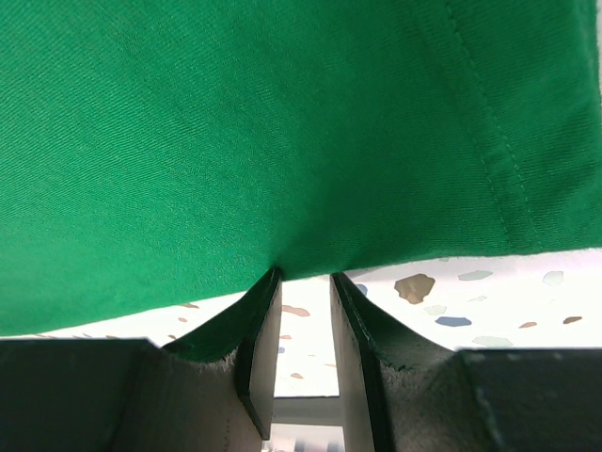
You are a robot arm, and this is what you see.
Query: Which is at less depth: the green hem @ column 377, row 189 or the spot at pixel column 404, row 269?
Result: green hem @ column 377, row 189
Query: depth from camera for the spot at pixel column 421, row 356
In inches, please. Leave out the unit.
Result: 1.6
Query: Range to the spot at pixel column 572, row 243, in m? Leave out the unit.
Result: 0.095
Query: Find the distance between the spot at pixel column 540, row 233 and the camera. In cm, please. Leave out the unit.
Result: 9.5
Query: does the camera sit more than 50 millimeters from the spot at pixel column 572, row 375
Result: no
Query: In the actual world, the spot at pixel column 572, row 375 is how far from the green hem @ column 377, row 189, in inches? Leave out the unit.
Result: 2.8
